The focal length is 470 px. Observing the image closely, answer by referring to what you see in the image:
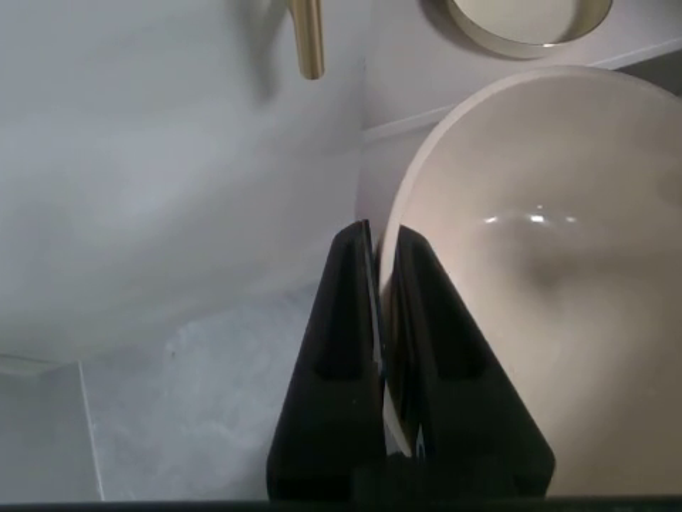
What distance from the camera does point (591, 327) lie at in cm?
16.6

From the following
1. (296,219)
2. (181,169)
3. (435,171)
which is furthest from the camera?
(296,219)

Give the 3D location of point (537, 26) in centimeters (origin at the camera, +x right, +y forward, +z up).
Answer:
(16.8, 39.7, 19.5)

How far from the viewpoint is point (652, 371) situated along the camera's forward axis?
0.155 meters

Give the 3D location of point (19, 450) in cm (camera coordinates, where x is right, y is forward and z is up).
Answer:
(-35.9, 52.1, -21.7)

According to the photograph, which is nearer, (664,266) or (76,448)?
(664,266)

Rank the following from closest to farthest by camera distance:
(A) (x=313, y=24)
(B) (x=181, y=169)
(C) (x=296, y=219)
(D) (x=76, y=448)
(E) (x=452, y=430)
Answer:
(E) (x=452, y=430) < (A) (x=313, y=24) < (B) (x=181, y=169) < (C) (x=296, y=219) < (D) (x=76, y=448)

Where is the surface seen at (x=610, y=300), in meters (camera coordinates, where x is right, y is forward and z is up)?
(0.096, 0.166, -0.016)

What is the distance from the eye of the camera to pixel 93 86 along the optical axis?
204mm

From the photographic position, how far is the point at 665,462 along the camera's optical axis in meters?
0.137

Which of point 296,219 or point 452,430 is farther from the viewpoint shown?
point 296,219

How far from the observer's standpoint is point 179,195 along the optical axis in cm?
31.2

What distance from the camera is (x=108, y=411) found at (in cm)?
66.5

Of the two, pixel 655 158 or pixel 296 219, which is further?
pixel 296 219

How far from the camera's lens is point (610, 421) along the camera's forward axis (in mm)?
151

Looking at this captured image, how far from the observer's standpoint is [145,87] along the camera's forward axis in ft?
0.706

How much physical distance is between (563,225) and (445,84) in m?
0.244

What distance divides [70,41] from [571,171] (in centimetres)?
19.1

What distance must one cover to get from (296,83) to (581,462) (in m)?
0.216

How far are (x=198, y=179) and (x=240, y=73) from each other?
0.303 feet

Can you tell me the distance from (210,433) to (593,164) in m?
0.643

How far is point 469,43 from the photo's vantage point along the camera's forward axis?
0.391 meters

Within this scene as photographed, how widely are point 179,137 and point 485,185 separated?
173 millimetres
